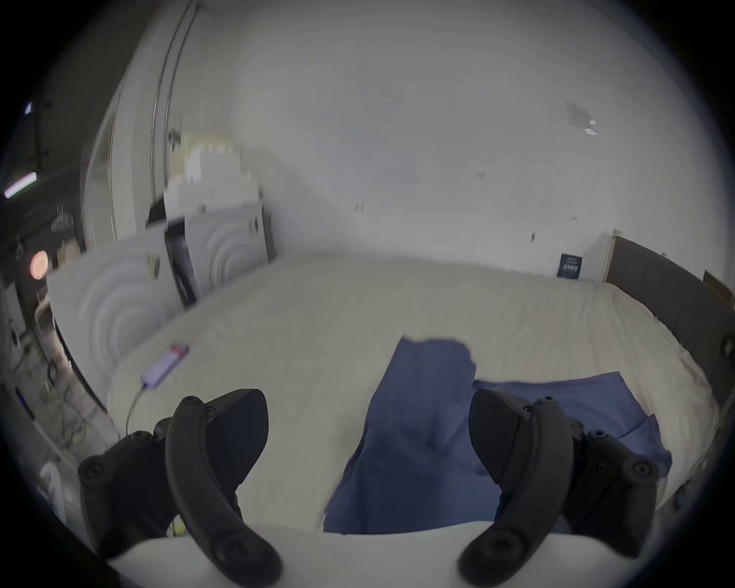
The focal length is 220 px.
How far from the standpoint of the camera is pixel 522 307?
0.613m

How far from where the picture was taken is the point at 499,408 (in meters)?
0.071

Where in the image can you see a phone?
(164, 366)

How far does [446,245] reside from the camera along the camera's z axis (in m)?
1.108

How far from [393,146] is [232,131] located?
3.991ft

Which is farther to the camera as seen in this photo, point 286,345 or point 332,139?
point 332,139

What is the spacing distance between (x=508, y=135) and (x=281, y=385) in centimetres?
138.3

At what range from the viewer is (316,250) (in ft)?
4.392

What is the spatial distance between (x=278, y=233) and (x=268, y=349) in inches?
43.13

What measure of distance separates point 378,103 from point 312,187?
24.36 inches

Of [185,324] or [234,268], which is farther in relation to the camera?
[234,268]

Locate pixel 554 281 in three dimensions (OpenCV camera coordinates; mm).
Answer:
(934, -69, 830)

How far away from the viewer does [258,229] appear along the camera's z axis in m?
1.175

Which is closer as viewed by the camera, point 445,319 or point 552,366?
point 552,366

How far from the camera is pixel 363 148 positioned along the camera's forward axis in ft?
3.284

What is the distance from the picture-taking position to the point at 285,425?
0.307m

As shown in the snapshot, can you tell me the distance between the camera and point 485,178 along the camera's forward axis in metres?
0.901

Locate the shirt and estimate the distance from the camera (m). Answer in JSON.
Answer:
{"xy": [422, 436], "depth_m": 0.262}

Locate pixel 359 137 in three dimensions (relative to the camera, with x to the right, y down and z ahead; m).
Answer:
(-0.046, -0.852, 0.977)
